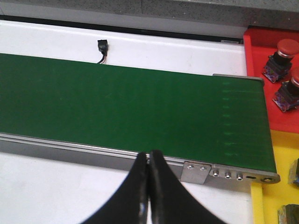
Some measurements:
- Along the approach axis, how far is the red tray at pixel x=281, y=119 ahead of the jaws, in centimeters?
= 26.6
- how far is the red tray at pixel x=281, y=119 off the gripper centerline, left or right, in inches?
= right 8.8
